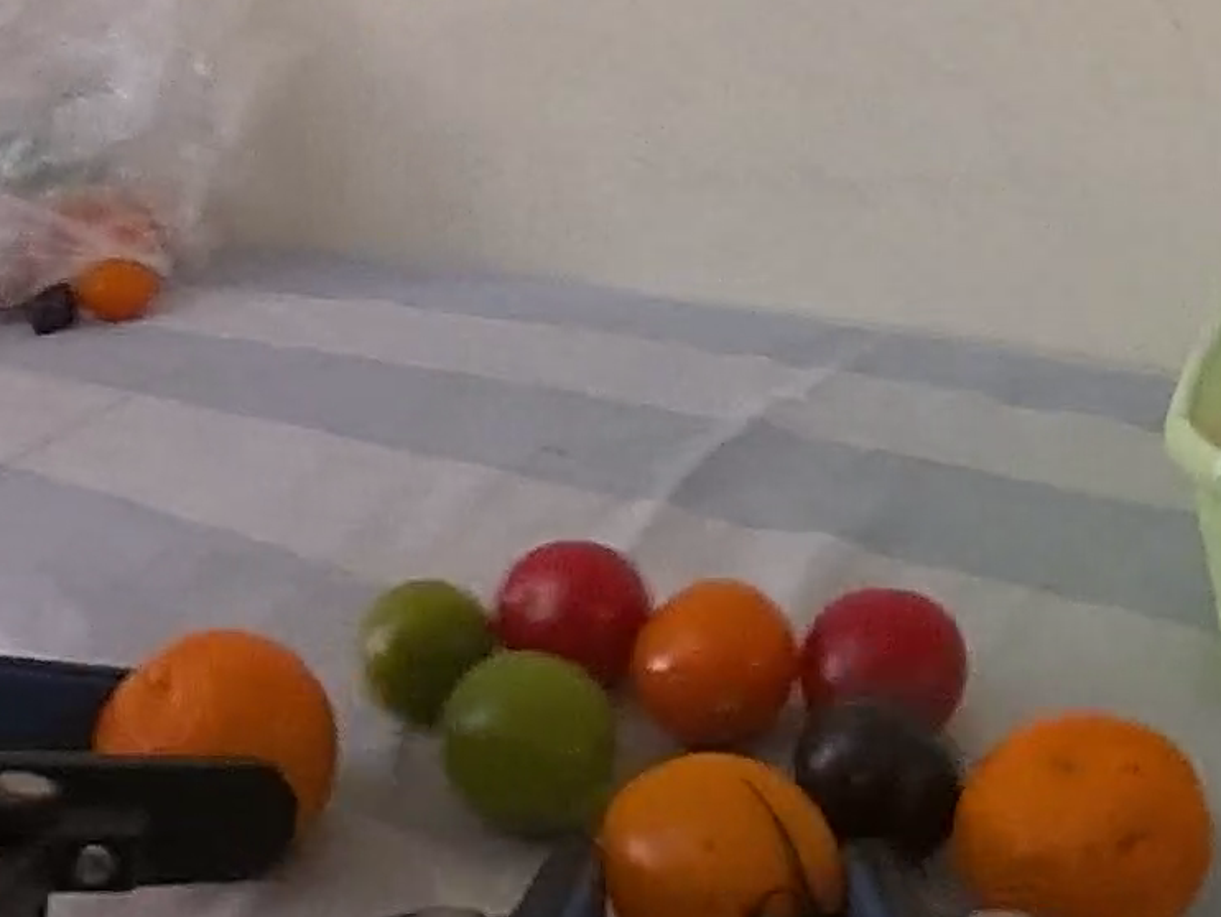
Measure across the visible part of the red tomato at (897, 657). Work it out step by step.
True size ≈ 2.9 cm
Opposite edges: (803, 646), (967, 666)
Apparent size = √((967 - 803)² + (666 - 646)²) = 165 px
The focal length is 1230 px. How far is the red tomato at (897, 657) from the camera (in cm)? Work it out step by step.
Depth = focal length × true size / apparent size = 1230 × 2.9 / 165 = 21.6 cm
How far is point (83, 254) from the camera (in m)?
0.47
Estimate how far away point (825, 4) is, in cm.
40.4
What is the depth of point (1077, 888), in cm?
15.8
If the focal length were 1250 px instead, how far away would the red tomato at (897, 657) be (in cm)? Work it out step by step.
Depth = focal length × true size / apparent size = 1250 × 2.9 / 165 = 22.0 cm
